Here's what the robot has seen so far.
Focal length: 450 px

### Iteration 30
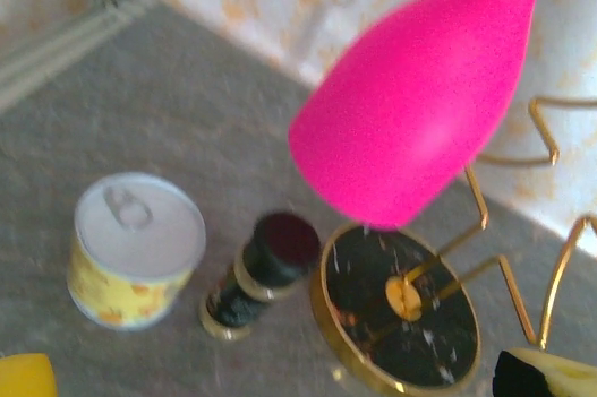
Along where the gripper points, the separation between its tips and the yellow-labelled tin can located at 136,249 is 5.7 inches.
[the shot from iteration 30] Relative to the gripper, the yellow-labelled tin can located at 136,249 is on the left.

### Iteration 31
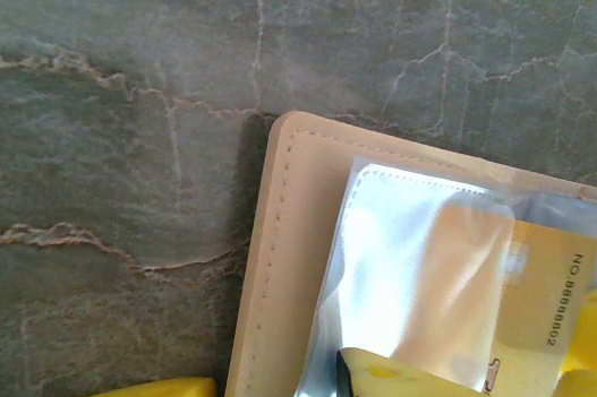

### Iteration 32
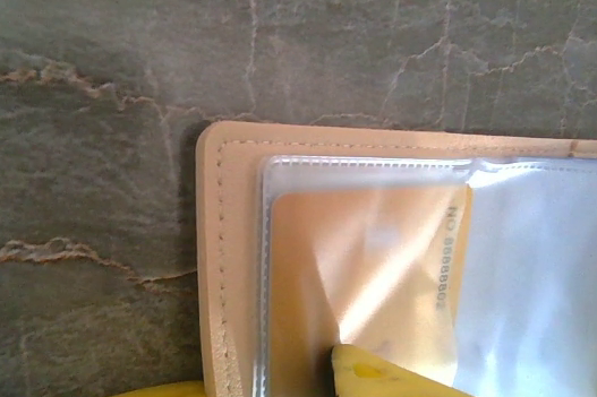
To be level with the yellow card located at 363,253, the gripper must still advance 0.4 inches.

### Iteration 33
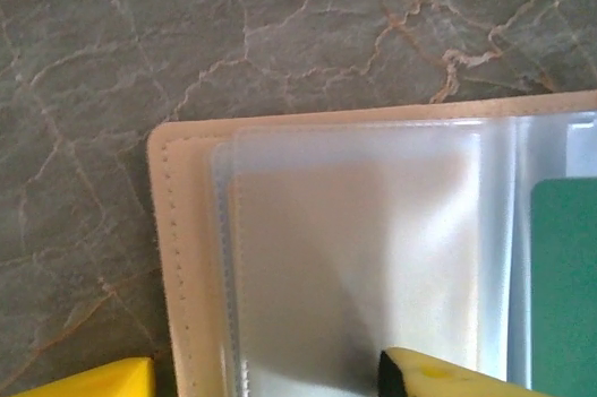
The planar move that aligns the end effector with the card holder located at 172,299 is 0.8 inches left and 0.6 inches up.

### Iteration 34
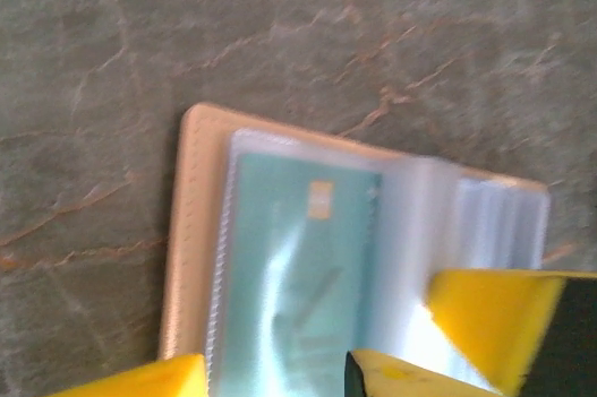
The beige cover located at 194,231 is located 1.7 inches from the end effector's fingertips.

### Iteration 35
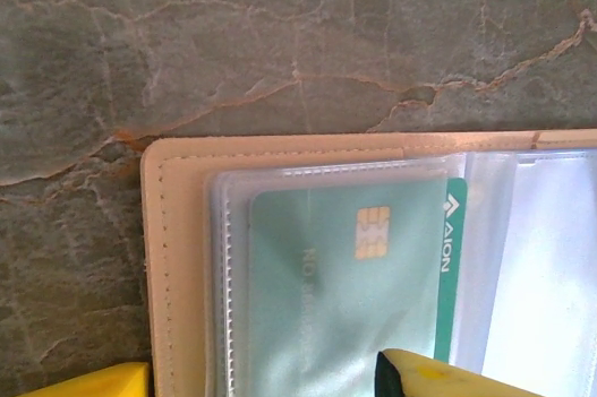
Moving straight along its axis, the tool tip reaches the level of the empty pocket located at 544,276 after 1.6 inches.
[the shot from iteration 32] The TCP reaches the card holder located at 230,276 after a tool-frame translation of 0.3 inches left, 1.0 inches up and 0.0 inches back.
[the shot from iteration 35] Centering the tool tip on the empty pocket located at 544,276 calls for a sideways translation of 3.2 inches right.
